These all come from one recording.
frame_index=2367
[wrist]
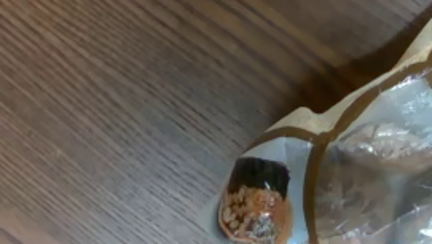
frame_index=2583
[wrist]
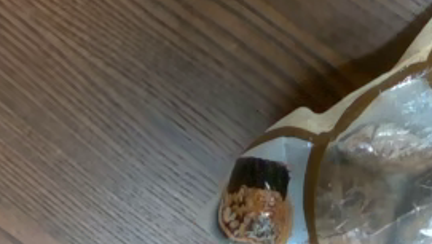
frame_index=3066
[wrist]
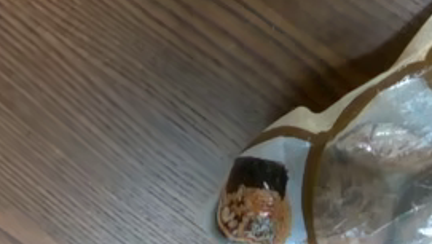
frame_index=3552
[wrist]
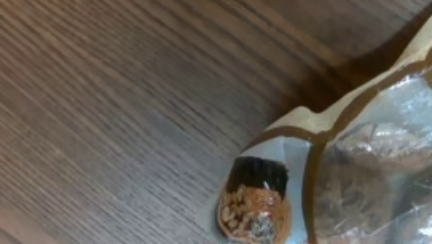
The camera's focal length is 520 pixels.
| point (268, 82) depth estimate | 22.5 centimeters. |
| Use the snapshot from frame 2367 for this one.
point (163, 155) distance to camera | 25.0 centimeters. |
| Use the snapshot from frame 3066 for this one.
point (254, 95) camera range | 22.8 centimeters. |
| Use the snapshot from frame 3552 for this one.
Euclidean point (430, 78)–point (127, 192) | 15.0 centimeters. |
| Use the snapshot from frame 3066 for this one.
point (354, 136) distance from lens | 19.8 centimeters. |
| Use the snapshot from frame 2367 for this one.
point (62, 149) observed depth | 26.3 centimeters. |
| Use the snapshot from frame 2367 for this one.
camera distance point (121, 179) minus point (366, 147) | 5.9 centimeters. |
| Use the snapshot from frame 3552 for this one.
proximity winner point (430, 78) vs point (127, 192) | Point (430, 78). |
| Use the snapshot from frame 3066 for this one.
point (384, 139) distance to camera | 19.7 centimeters. |
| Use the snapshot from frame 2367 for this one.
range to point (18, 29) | 25.2 centimeters. |
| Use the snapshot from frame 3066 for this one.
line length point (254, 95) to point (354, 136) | 5.0 centimeters. |
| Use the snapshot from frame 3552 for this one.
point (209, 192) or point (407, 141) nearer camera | Point (407, 141). |
